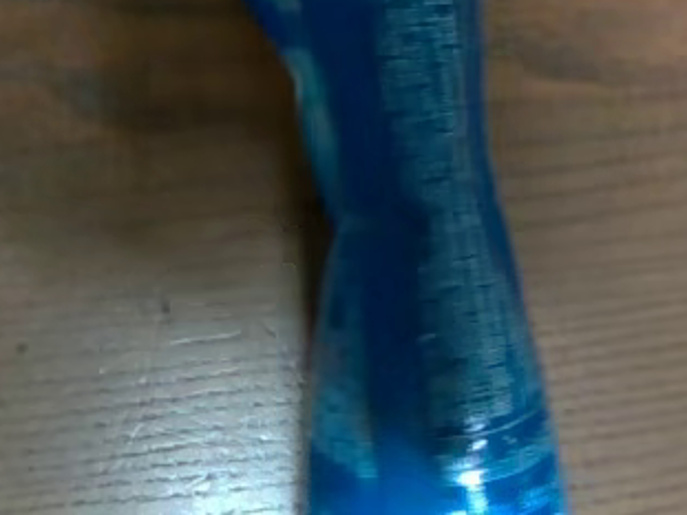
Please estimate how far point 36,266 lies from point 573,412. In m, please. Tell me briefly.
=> The actual distance between point 36,266 and point 573,412 is close to 0.12 metres.
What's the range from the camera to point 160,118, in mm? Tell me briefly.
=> Point 160,118 sits 142 millimetres from the camera.
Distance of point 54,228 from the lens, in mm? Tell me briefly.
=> In camera coordinates, point 54,228 has a depth of 142 millimetres.
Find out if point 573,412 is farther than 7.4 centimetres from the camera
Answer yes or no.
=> yes
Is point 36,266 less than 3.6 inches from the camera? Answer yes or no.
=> no
